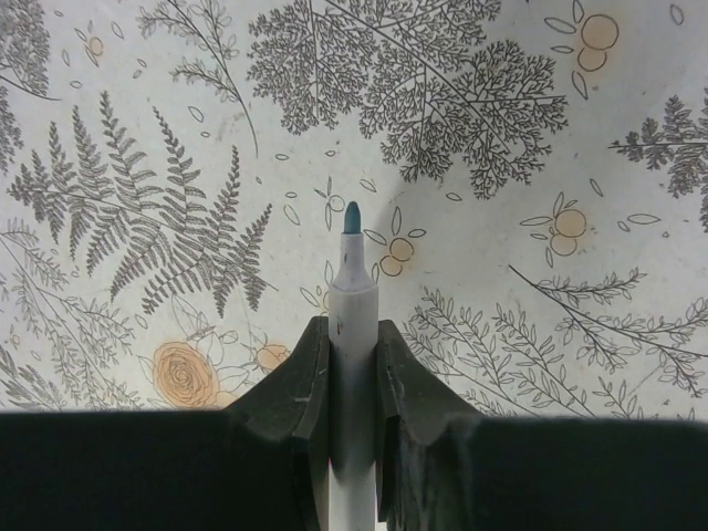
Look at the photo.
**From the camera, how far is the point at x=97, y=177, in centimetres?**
23 cm

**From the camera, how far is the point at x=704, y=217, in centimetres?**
15 cm

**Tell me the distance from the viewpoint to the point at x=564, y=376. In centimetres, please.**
18 cm

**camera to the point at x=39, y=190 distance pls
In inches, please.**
10 in

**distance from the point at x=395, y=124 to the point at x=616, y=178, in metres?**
0.08 m

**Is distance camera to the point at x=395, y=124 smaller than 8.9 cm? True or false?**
False

